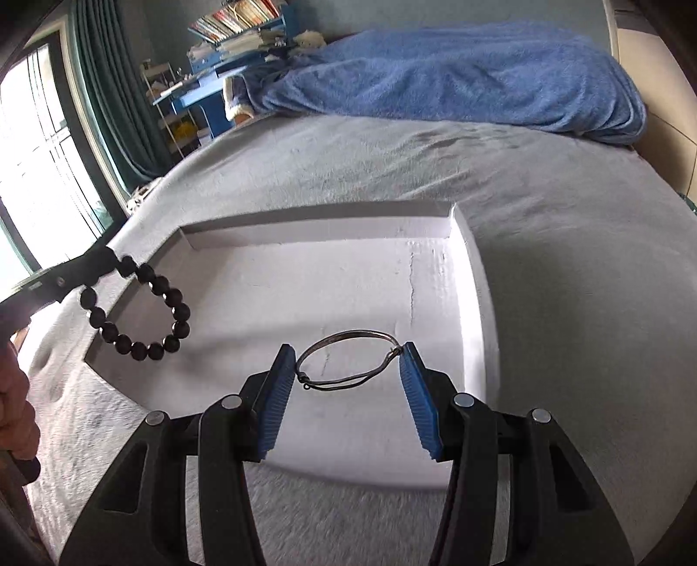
| closer to viewer pixel column 381, row 87 vs pixel column 504, row 230 | pixel column 504, row 230 |
| measured depth of pixel column 537, row 378 | 0.121 metres |
| sensor-to-pixel column 428, row 462 distance | 0.106 metres |
| range to pixel column 407, row 229 | 0.213 metres |
| viewer distance to pixel column 229, row 342 | 0.180 metres |
| pixel column 336, row 69 z distance from camera | 0.644 metres |
